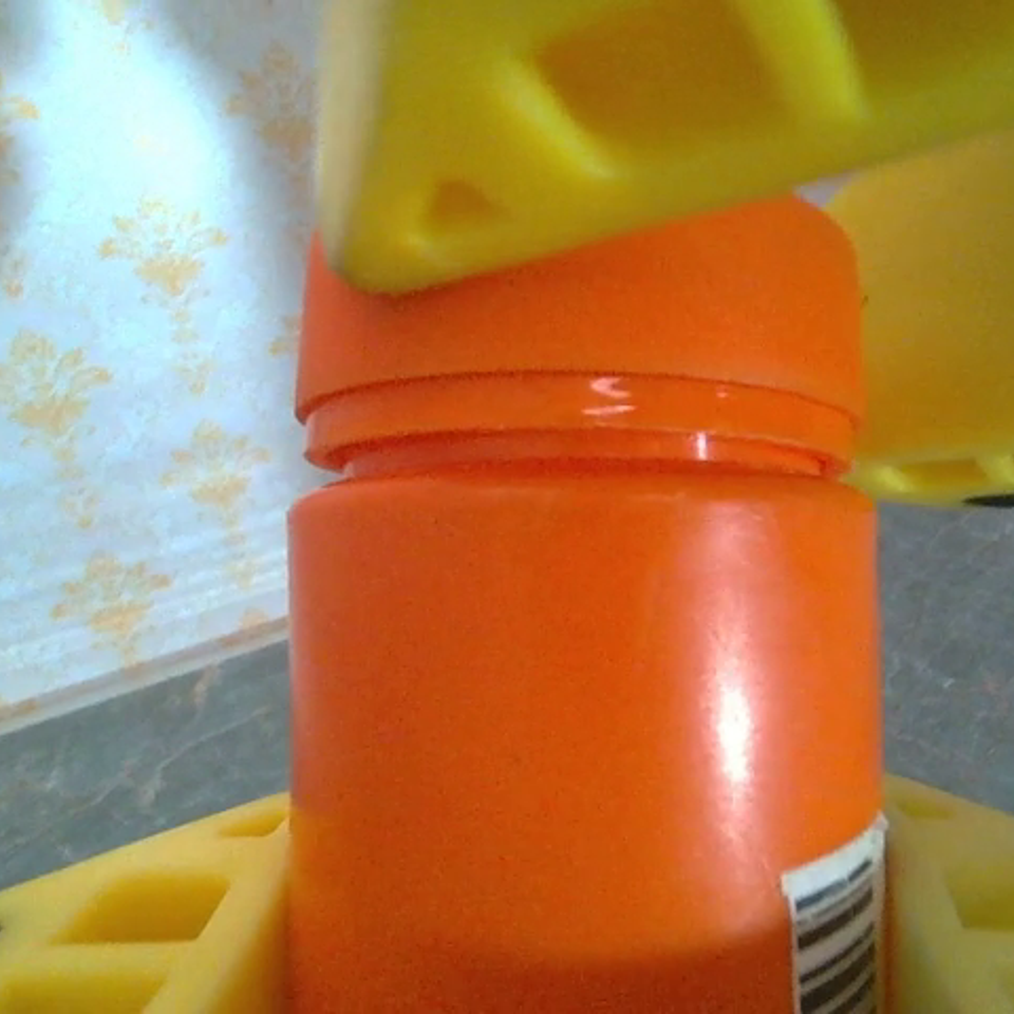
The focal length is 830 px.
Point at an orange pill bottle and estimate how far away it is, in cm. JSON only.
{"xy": [579, 700], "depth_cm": 5.4}
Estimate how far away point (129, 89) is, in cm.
39.2
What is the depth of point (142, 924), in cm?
6.8
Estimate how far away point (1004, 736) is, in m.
0.407
